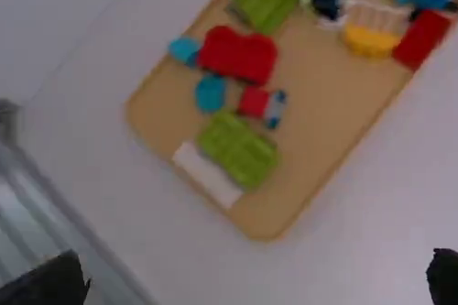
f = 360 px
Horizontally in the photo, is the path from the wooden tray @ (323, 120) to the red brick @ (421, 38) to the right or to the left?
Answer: right
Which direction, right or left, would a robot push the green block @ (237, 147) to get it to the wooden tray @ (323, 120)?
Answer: right
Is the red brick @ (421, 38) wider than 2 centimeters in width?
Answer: Yes
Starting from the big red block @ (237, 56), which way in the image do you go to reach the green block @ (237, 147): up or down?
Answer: down
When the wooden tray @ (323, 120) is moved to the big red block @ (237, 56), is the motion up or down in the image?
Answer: up
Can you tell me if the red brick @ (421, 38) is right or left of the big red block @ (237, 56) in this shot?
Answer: right
